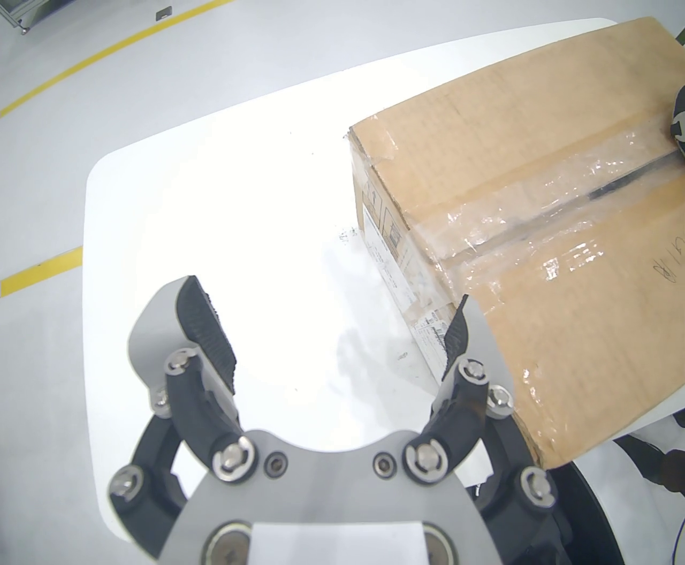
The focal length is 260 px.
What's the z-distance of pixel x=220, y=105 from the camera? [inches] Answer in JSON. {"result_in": 47.0}
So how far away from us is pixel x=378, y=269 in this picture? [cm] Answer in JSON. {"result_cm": 32.4}
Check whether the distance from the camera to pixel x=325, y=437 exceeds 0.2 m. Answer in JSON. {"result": true}
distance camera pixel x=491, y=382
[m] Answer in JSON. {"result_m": 0.083}
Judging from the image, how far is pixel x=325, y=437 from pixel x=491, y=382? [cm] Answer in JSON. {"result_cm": 25.8}
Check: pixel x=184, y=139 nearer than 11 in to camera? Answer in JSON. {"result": false}
